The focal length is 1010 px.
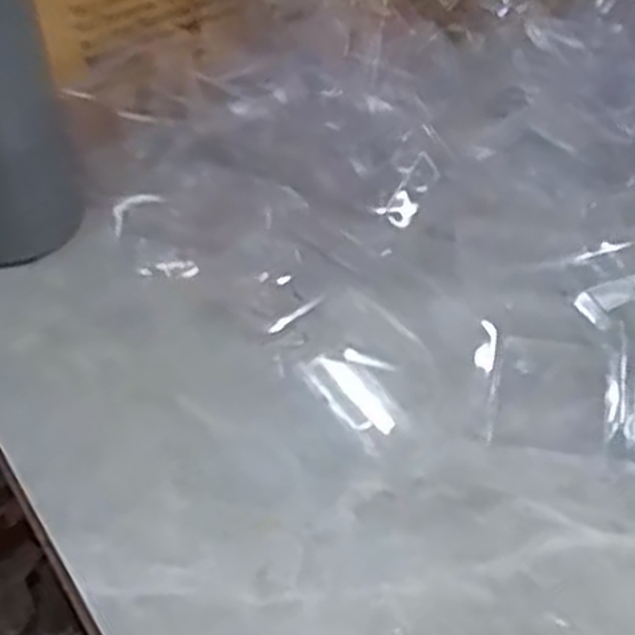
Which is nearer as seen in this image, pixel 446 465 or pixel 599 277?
pixel 446 465

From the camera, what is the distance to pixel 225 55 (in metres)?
0.633

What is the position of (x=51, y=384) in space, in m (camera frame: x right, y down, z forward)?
(-0.129, 0.033, 0.502)

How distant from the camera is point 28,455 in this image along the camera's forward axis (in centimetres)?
47.0

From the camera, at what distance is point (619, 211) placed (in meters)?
0.556

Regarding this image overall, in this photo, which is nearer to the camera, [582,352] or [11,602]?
[582,352]

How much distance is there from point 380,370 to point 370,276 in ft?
0.227

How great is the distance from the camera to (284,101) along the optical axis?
0.604m

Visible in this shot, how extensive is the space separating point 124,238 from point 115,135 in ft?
0.305

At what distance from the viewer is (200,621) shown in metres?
0.401

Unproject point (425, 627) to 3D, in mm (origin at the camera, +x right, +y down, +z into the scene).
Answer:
(43, 122, 395)

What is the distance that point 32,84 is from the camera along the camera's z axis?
54.5 centimetres

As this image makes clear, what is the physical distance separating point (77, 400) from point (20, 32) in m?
0.187

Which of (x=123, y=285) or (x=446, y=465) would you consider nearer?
(x=446, y=465)

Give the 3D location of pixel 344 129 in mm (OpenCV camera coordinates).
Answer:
(16, -108, 581)

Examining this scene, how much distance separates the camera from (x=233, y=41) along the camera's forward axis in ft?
2.081

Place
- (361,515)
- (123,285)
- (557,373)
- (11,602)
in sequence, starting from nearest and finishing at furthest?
(361,515) < (557,373) < (123,285) < (11,602)

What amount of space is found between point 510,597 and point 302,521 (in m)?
0.093

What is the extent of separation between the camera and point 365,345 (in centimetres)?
50.6

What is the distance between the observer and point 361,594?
40.9cm

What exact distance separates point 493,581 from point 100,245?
0.931 ft

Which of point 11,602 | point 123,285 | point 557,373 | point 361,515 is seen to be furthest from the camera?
point 11,602

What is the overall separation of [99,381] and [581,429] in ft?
0.767
